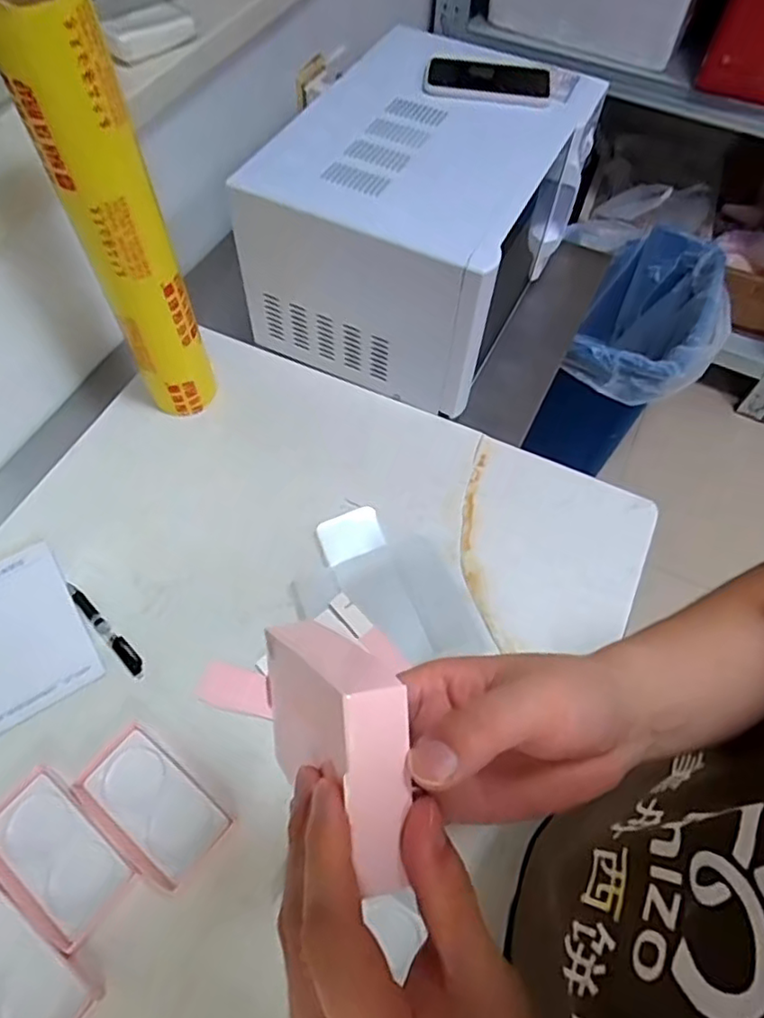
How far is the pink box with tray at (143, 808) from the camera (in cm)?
58.9
